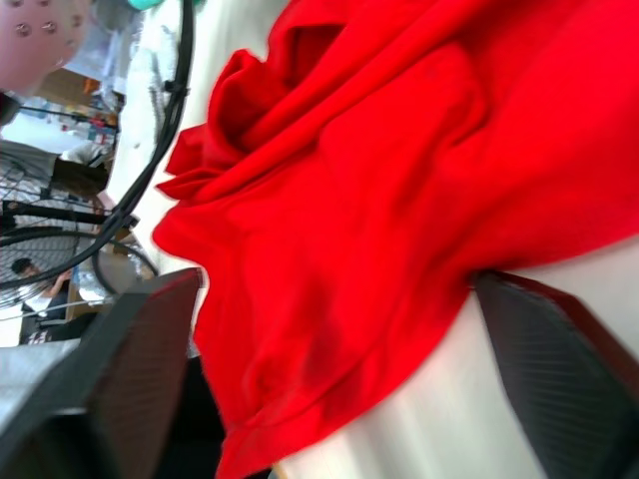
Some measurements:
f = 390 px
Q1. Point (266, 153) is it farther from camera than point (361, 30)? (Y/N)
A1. Y

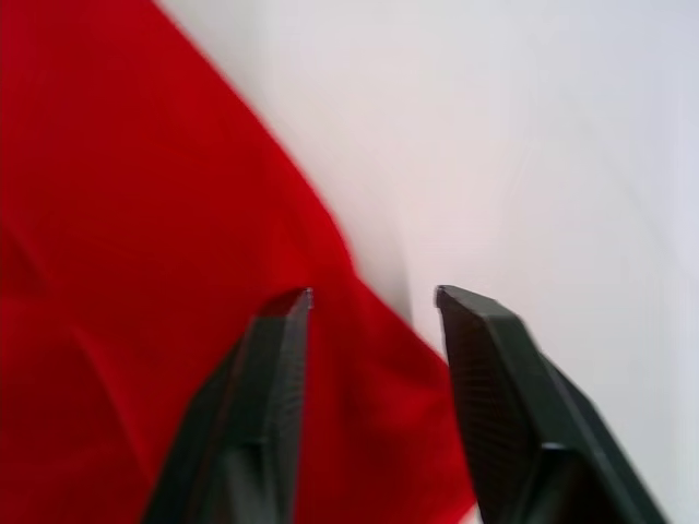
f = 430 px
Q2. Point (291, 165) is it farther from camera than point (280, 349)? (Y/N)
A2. Y

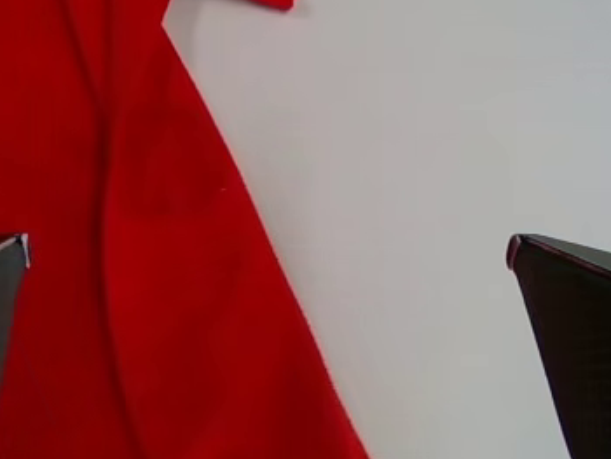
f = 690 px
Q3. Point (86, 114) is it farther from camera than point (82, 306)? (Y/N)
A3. Y

